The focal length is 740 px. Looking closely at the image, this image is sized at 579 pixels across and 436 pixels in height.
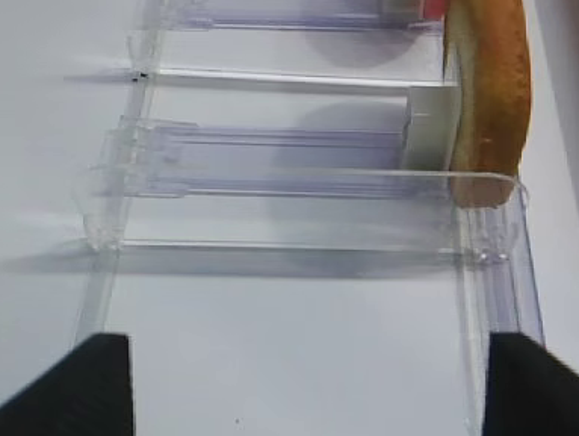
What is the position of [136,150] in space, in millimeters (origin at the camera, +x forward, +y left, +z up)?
(354, 72, 32)

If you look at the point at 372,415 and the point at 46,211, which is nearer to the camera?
the point at 372,415

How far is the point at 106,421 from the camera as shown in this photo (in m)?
0.11

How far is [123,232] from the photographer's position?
327 millimetres

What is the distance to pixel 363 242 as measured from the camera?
32.1 centimetres

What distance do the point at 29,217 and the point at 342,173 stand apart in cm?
14.2

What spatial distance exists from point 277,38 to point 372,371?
0.19 metres

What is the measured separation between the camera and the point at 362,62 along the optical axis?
0.38m

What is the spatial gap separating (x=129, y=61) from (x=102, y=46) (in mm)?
19

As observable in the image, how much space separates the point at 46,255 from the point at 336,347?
13.1 centimetres

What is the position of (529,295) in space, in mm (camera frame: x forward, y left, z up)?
(304, -99, -32)

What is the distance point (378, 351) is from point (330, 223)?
0.210 ft

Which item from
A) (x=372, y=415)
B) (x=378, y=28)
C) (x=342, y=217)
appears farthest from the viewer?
(x=378, y=28)

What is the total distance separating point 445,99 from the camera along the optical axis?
0.31 m

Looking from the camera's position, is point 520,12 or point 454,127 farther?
point 454,127

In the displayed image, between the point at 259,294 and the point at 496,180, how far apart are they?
10.6 centimetres

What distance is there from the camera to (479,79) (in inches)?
10.16

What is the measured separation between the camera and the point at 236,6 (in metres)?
0.41

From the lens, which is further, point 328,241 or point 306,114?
point 306,114

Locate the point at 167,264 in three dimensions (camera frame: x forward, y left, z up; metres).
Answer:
(0.318, 0.052, -0.020)

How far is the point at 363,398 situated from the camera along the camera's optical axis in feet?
0.92

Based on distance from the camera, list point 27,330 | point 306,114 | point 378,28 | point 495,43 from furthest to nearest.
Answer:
1. point 378,28
2. point 306,114
3. point 27,330
4. point 495,43

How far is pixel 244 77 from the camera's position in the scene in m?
0.38
